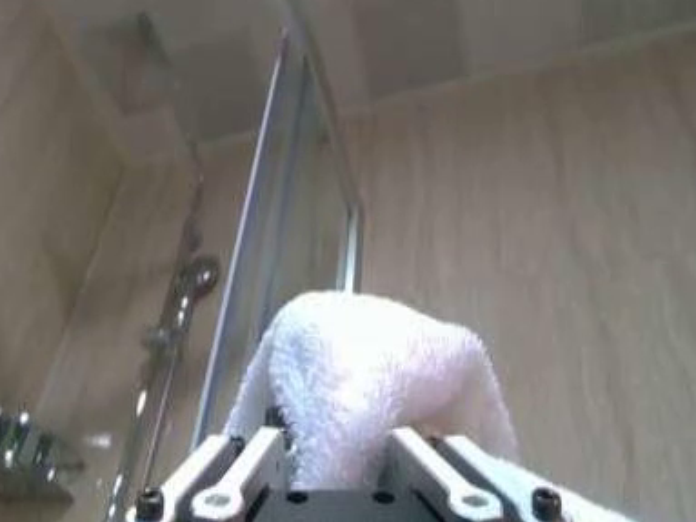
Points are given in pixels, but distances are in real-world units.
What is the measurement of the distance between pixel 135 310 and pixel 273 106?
72.7 cm

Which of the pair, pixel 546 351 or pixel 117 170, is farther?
pixel 117 170

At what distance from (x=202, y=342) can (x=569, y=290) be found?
34.96 inches

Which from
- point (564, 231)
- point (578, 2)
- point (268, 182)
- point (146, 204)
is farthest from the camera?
point (146, 204)

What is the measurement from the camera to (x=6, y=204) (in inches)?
59.77

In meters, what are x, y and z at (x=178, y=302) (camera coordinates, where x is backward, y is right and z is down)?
(-1.603, -0.466, 0.086)

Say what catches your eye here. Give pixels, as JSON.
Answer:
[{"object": "white towel", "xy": [355, 357]}]

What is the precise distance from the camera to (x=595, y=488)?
1.04 meters

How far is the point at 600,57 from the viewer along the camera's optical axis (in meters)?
1.73

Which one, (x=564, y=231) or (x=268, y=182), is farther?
(x=564, y=231)

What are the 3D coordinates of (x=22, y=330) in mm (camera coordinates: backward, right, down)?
(-1534, -879, 141)

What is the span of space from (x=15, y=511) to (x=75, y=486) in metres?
0.17

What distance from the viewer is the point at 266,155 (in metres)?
1.18

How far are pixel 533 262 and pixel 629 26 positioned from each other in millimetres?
664

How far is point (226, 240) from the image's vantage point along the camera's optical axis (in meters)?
1.70

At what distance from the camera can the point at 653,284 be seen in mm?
1310

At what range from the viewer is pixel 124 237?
6.090 feet

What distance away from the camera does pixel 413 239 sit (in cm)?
155.2
